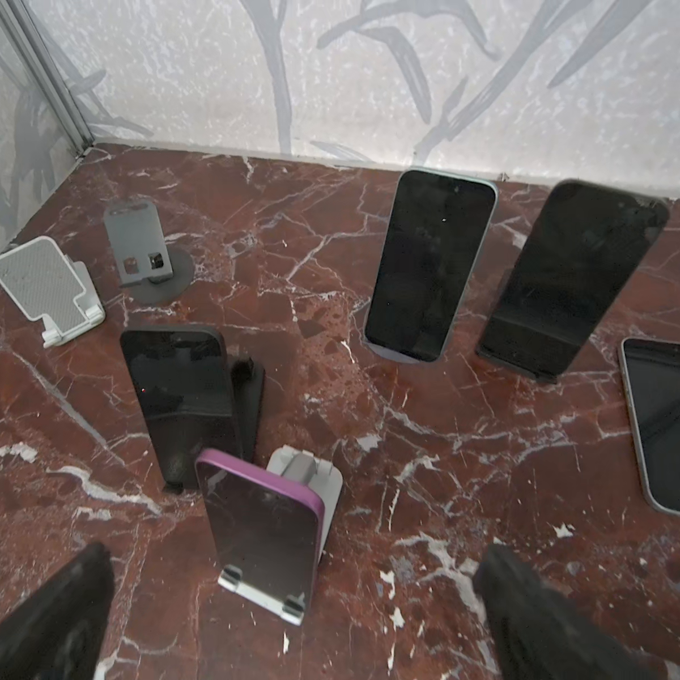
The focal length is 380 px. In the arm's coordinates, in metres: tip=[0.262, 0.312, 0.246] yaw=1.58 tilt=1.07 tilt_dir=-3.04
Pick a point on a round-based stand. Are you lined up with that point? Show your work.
Round-based stand: pixel (151, 293)
Going straight down, the gripper lands at: (337, 602)
Gap right in the image ≈ -0.201 m
Gap up in the image ≈ 0.301 m
Image right, in the arm's axes = (cos(yaw), sin(yaw)) = (cos(1.58), sin(1.58)) = (-0.009, 1.000)
Image up, in the arm's axes = (-sin(yaw), cos(yaw)) = (-1.000, -0.009)
Move = gap right * image right + gap up * image up = -0.201 * (-0.009, 1.000) + 0.301 * (-1.000, -0.009) = (-0.299, -0.204) m
Goal = tip + move = (0.262, 0.312) + (-0.299, -0.204) = (-0.037, 0.108) m
Distance to move = sqrt((-0.299)^2 + (-0.204)^2) = 0.362 m
Lined up (within 0.02 m)? 0.362 >= 0.02, so no
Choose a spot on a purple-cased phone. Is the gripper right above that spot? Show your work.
Purple-cased phone: pixel (264, 513)
Going straight down, the gripper lands at: (337, 602)
Gap right in the image ≈ -0.028 m
Gap up in the image ≈ 0.033 m
Image right, in the arm's axes = (cos(yaw), sin(yaw)) = (cos(1.58), sin(1.58)) = (-0.009, 1.000)
Image up, in the arm's axes = (-sin(yaw), cos(yaw)) = (-1.000, -0.009)
Move = gap right * image right + gap up * image up = -0.028 * (-0.009, 1.000) + 0.033 * (-1.000, -0.009) = (-0.033, -0.028) m
Goal = tip + move = (0.262, 0.312) + (-0.033, -0.028) = (0.229, 0.284) m
Distance to move = sqrt((-0.033)^2 + (-0.028)^2) = 0.043 m
Lined up (within 0.02 m)? 0.043 >= 0.02, so no
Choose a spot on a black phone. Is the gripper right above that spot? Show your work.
Black phone: pixel (596, 228)
Going straight down, the gripper lands at: (337, 602)
Gap right in the image ≈ 0.207 m
Gap up in the image ≈ 0.203 m
Image right, in the arm's axes = (cos(yaw), sin(yaw)) = (cos(1.58), sin(1.58)) = (-0.009, 1.000)
Image up, in the arm's axes = (-sin(yaw), cos(yaw)) = (-1.000, -0.009)
Move = gap right * image right + gap up * image up = 0.207 * (-0.009, 1.000) + 0.203 * (-1.000, -0.009) = (-0.205, 0.205) m
Goal = tip + move = (0.262, 0.312) + (-0.205, 0.205) = (0.057, 0.517) m
Distance to move = sqrt((-0.205)^2 + 0.205^2) = 0.290 m
Lined up (within 0.02 m)? 0.290 >= 0.02, so no
